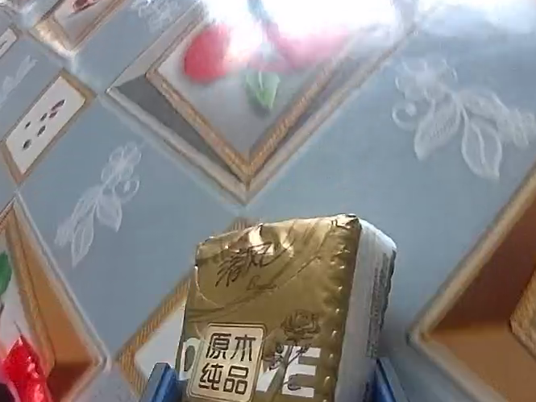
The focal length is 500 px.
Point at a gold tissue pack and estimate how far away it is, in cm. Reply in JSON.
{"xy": [284, 310], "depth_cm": 11.3}
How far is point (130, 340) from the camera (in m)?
0.172
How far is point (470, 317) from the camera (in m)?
0.127
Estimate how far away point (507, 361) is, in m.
0.118
